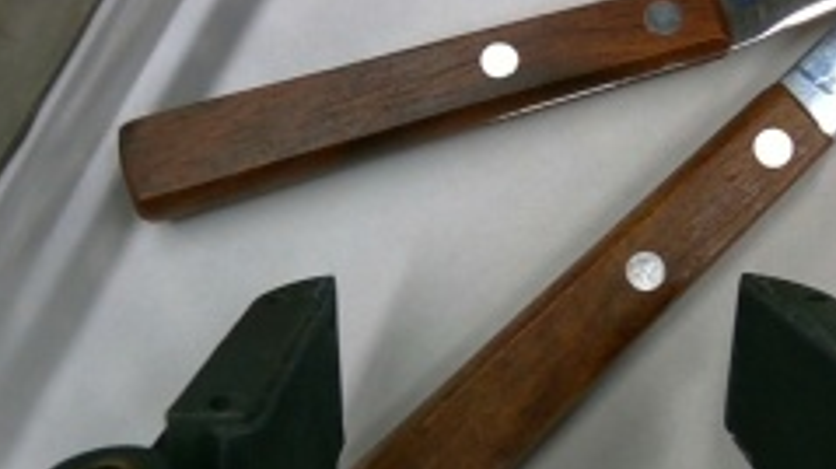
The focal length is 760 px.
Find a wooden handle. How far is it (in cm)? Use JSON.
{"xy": [222, 148], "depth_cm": 11.8}
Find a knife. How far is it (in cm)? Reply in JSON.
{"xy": [473, 432], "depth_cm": 11.2}
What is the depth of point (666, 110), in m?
0.13
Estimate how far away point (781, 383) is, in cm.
8.4
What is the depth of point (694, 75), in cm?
12.8
